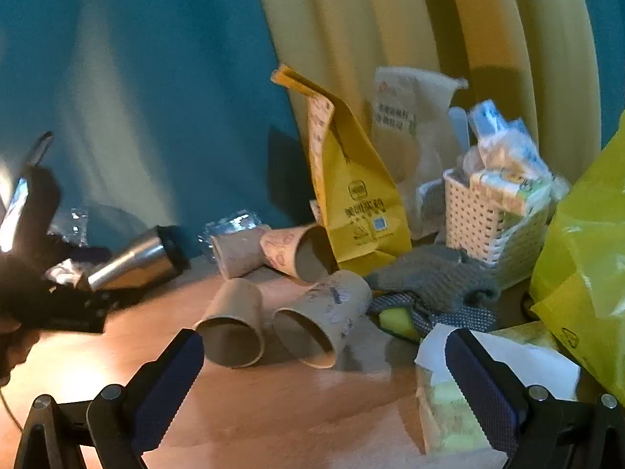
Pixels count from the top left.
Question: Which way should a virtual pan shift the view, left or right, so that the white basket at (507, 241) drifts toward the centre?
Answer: Right.

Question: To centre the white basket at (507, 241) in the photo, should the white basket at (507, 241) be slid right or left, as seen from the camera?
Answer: Left.

